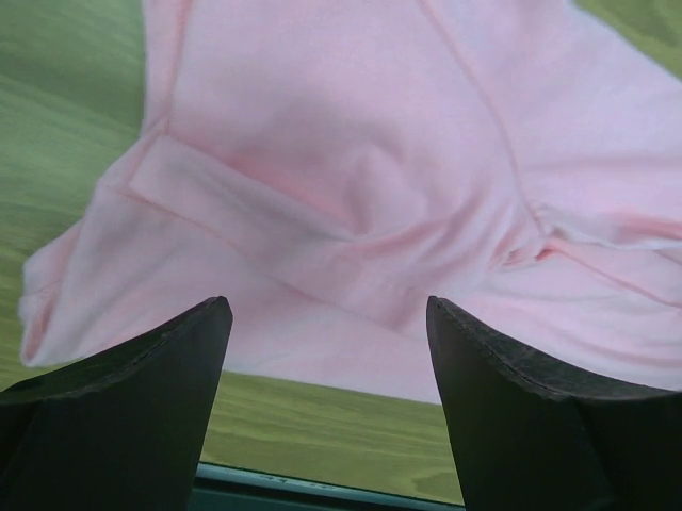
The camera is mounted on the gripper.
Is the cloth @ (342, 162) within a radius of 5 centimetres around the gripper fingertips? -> Nope
